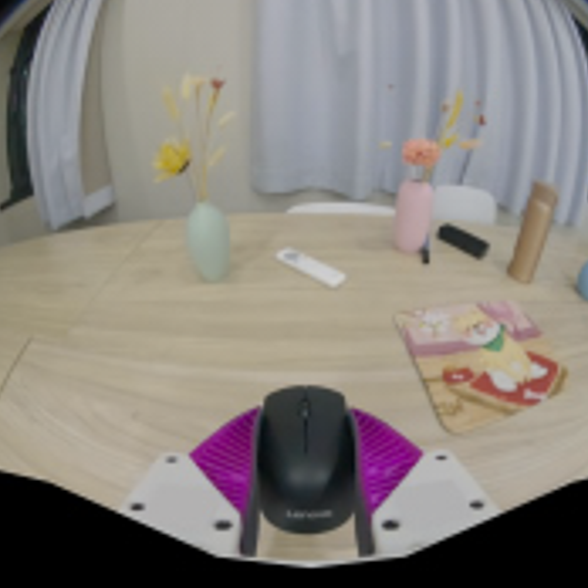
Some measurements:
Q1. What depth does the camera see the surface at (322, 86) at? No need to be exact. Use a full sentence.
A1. In this image, the depth of the surface at (322, 86) is roughly 843 millimetres.

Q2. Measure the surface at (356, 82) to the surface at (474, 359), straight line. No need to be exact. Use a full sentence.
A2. Going straight from the surface at (356, 82) to the surface at (474, 359) covers 881 millimetres.

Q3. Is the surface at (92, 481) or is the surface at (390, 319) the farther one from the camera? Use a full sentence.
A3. Between the surface at (92, 481) and the surface at (390, 319), the object deeper in the scene is the surface at (390, 319).

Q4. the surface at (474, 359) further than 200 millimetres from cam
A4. Yes

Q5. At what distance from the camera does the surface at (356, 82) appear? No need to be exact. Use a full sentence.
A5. The camera is separated from the surface at (356, 82) by 757 millimetres.

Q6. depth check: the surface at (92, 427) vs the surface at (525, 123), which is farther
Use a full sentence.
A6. Checking the surface at (92, 427) against the surface at (525, 123), the farther from the camera turns out to be the surface at (525, 123).

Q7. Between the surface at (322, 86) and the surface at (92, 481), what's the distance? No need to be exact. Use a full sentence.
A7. In the real scene, the surface at (322, 86) and the surface at (92, 481) are separated by 1166 millimetres, point to point.

